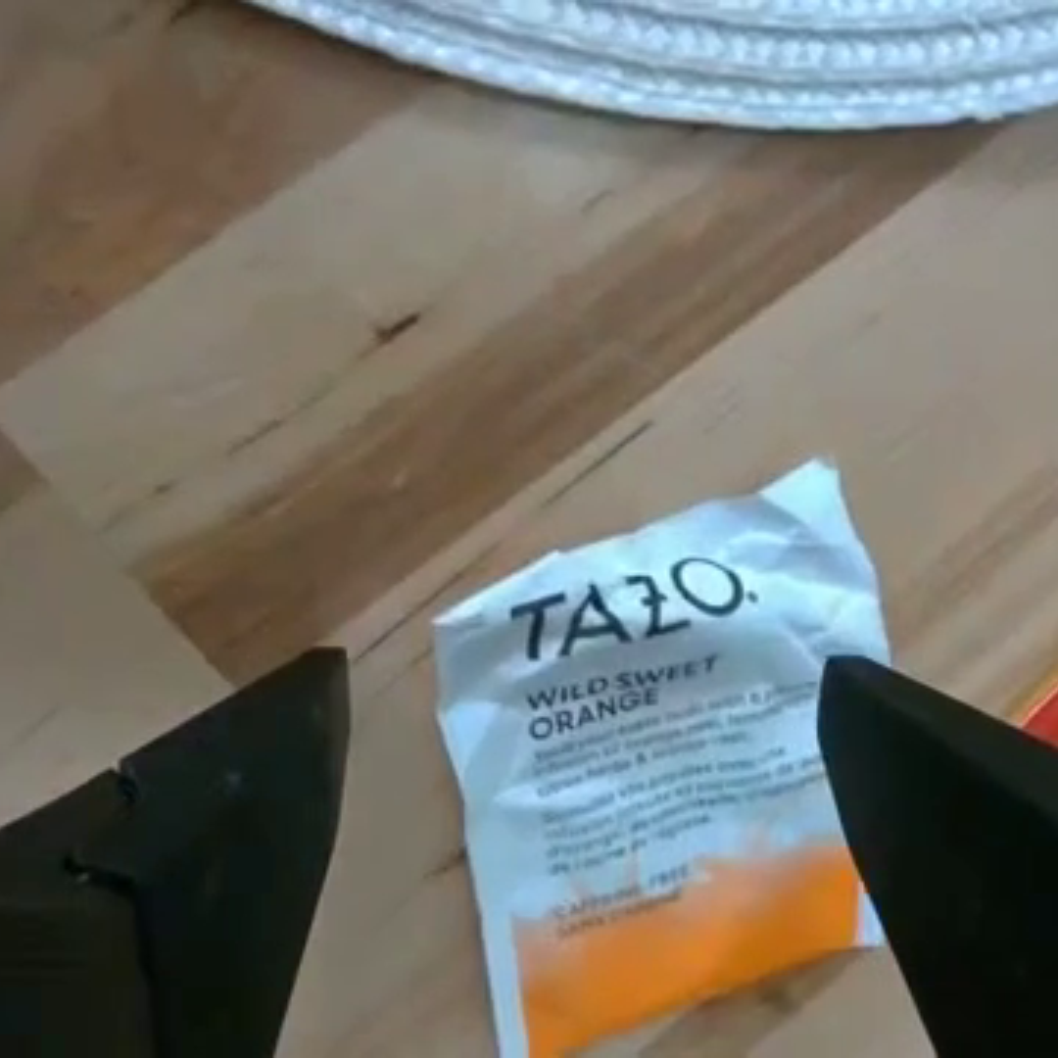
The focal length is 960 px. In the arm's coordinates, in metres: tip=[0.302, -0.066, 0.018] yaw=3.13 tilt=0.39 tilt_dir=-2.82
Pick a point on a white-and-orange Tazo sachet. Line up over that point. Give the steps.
White-and-orange Tazo sachet: pixel (674, 774)
Going straight down, the gripper lands at: (559, 663)
Offset right in the picture ≈ 0.017 m
Offset up in the picture ≈ -0.019 m
Picture right, in the arm's axes = (cos(yaw), sin(yaw)) = (cos(3.13), sin(3.13)) = (-1.000, 0.012)
Picture up, in the arm's axes = (-sin(yaw), cos(yaw)) = (-0.012, -1.000)
Move = offset right · picture right + offset up · picture up = 0.017 · (-1.000, 0.012) + (-0.019) · (-0.012, -1.000) = (-0.017, 0.019) m
New position = tip + move = (0.302, -0.066) + (-0.017, 0.019) = (0.285, -0.047) m
Length of the move = √((-0.017)² + 0.019²) = 0.025 m
Lined up before the move (within 0.02 m)? 0.025 ≥ 0.02, so no
